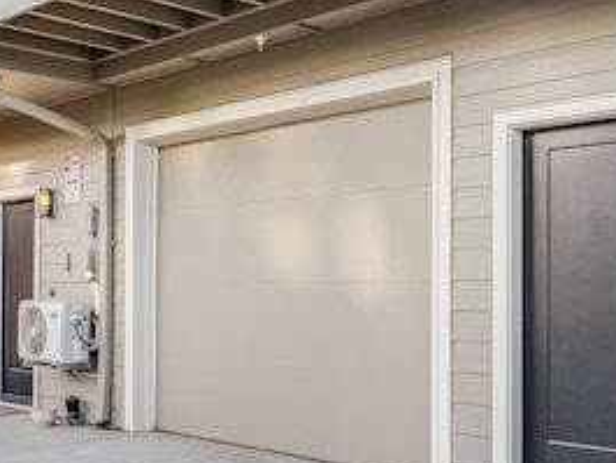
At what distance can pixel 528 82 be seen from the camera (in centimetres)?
462

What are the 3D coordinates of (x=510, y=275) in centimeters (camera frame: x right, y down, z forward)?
(99, 22, 461)

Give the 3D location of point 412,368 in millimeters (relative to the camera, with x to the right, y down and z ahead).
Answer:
(584, 772, 5237)

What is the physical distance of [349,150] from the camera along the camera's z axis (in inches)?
224

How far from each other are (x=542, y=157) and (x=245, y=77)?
218 centimetres

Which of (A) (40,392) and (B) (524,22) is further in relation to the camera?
(A) (40,392)

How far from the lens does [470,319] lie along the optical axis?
4.76m

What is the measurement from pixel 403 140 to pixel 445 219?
702 mm

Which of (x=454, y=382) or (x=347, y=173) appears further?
(x=347, y=173)

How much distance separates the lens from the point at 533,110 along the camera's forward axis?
15.0ft

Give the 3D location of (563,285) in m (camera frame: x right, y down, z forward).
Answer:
(1.24, 0.26, 4.58)

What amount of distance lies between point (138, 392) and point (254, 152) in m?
2.01

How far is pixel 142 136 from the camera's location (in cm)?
675

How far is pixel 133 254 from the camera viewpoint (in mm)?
6831

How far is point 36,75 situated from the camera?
656 cm

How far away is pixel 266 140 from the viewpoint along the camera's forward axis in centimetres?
621

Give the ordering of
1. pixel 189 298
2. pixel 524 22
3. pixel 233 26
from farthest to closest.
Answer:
pixel 189 298
pixel 233 26
pixel 524 22

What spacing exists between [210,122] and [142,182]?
0.91 metres

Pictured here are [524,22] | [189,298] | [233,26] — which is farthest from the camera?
[189,298]

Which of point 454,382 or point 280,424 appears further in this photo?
point 280,424

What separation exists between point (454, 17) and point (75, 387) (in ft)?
13.8

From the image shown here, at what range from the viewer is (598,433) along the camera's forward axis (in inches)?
175

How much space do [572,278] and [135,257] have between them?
11.2 feet
